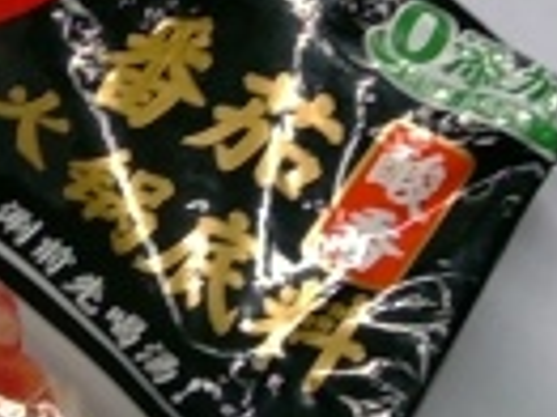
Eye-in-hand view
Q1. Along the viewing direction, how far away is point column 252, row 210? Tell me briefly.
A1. 0.155 m from the camera.

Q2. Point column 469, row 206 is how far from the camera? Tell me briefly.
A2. The depth is 0.163 m.

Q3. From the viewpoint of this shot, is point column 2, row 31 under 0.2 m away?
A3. yes

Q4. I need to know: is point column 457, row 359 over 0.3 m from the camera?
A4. no

